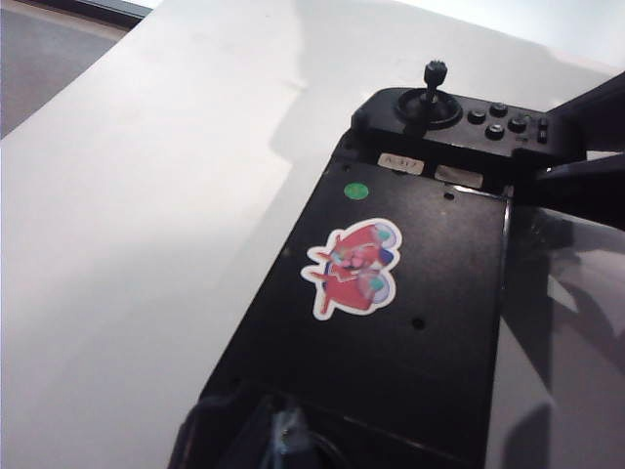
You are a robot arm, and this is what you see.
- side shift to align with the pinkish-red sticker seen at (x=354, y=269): 0.02 m to the right.
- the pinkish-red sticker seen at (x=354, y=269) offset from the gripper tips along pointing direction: 0.07 m.
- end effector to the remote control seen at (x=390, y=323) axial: 0.05 m.
